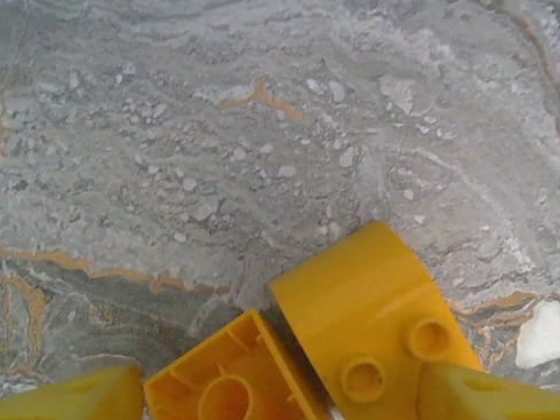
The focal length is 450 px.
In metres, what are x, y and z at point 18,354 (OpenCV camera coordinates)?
(-0.065, 0.036, 0.109)

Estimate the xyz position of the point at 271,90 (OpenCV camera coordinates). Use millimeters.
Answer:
(-2, -30, 113)

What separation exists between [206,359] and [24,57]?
8.6cm

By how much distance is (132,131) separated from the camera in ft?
0.36

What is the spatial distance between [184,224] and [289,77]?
45 millimetres

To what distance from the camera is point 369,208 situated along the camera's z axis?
0.12m

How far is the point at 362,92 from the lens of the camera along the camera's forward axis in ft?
0.38

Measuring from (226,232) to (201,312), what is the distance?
0.02 m

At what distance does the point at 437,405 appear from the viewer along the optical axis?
82 millimetres

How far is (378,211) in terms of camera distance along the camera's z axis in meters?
0.12

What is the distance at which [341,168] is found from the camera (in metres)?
0.11

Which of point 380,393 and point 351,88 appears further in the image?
point 351,88

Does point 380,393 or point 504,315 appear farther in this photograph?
point 504,315

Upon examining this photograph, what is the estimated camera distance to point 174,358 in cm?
11.1

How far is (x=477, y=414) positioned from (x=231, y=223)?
6.8 cm

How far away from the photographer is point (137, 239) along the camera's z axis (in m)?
0.11

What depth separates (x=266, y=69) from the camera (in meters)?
0.11

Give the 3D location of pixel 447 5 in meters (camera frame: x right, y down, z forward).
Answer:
(0.043, -0.052, 0.116)

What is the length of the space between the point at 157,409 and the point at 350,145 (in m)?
0.08

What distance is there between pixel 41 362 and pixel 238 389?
51 mm
